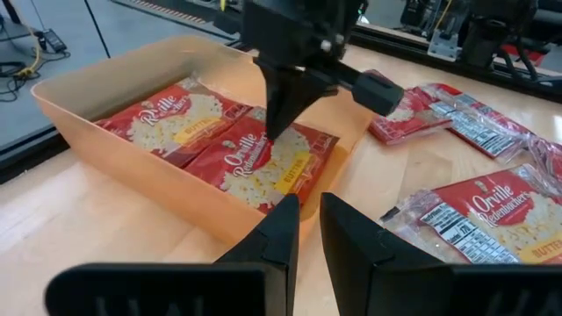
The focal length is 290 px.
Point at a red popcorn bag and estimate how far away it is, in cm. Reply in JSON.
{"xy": [258, 169], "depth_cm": 25.7}
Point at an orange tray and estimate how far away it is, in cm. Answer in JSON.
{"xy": [89, 93], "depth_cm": 26.6}
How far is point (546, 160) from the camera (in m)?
0.325
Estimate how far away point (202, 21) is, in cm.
300.6
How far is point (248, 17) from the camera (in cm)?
18.2
